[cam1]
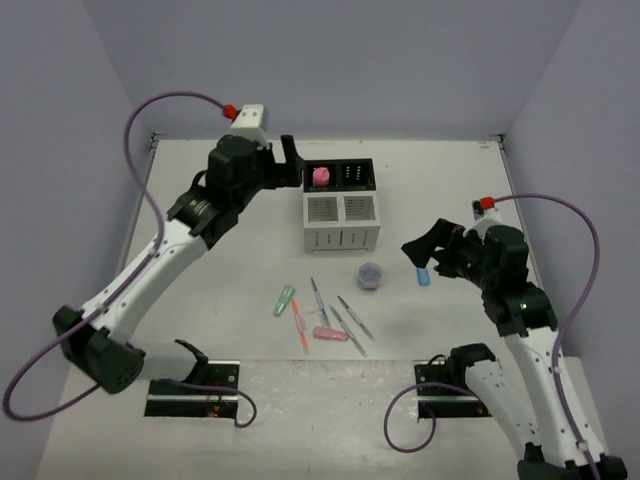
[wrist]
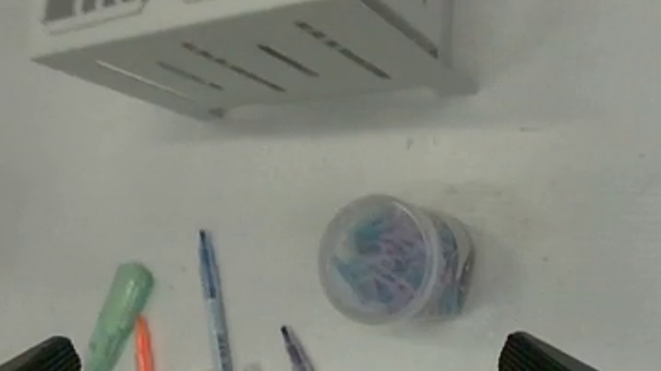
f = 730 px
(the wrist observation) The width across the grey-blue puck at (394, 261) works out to 2.9 inches.
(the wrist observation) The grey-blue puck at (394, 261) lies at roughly 12.8 inches from the camera.
